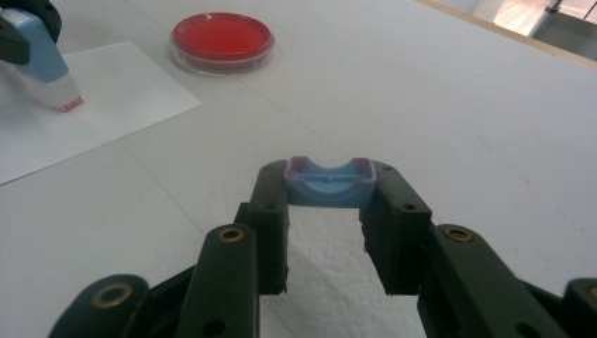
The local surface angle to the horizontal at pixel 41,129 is 0°.
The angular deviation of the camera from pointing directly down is 43°.
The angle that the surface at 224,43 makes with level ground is 2°.
